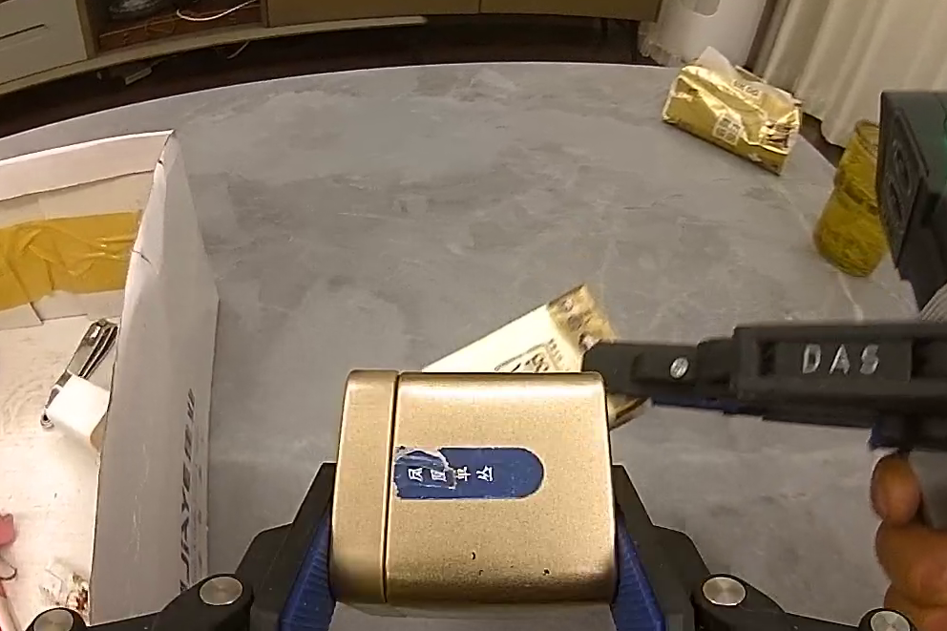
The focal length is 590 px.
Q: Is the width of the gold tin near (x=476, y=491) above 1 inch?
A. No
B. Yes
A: B
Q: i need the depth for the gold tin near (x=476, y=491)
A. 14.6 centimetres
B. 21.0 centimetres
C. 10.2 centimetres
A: C
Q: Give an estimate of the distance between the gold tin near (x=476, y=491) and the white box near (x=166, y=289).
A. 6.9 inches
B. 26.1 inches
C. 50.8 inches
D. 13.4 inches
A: A
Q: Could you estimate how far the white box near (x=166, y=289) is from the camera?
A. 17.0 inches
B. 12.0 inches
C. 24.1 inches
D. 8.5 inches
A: D
